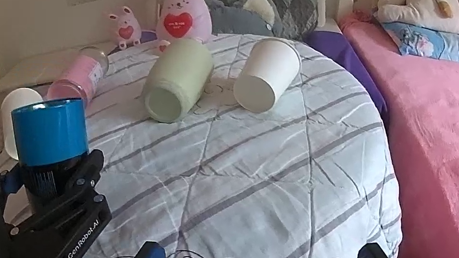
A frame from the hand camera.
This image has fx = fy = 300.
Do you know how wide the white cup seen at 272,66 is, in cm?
It measures about 5.7 cm.
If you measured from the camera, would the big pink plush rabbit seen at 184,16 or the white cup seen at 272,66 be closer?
Pretty sure it's the white cup.
